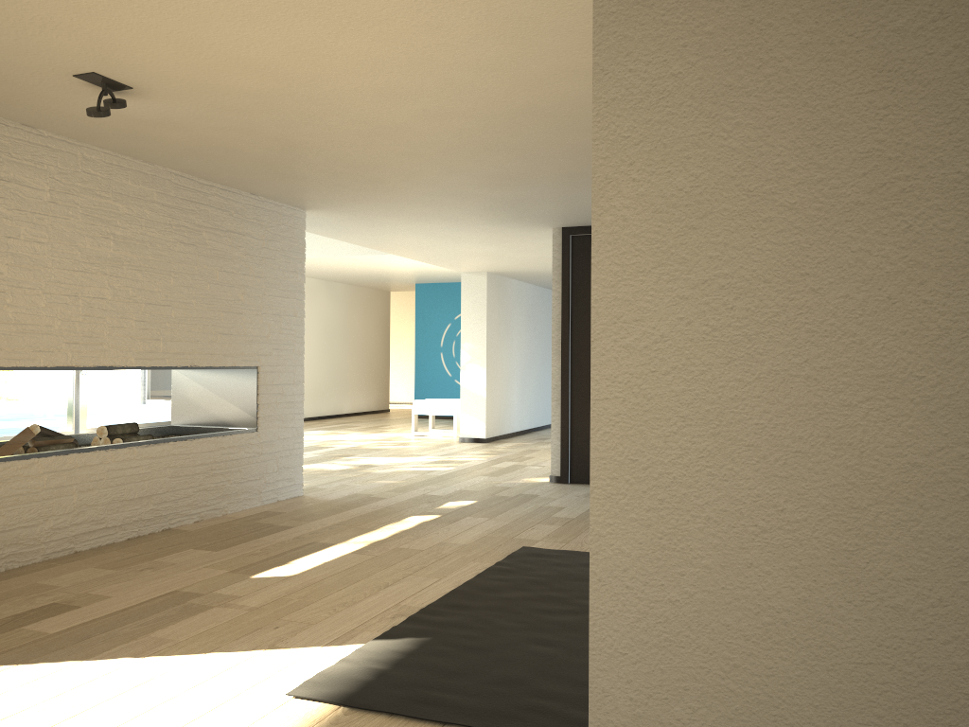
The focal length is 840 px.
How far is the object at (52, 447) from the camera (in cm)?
419.5
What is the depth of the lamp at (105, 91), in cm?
315.4
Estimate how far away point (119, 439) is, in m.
4.676
